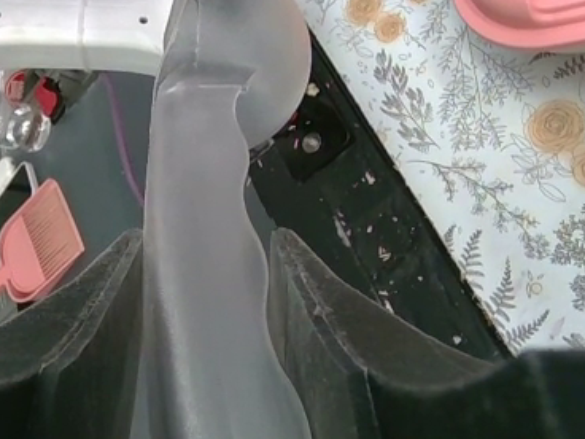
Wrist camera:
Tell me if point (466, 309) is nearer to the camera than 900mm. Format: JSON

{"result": true}

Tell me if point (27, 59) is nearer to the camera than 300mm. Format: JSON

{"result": false}

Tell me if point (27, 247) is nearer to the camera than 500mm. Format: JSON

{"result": false}

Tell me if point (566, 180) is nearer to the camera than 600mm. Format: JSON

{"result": true}

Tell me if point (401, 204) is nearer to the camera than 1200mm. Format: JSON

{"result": true}

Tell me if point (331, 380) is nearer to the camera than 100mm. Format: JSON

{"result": true}

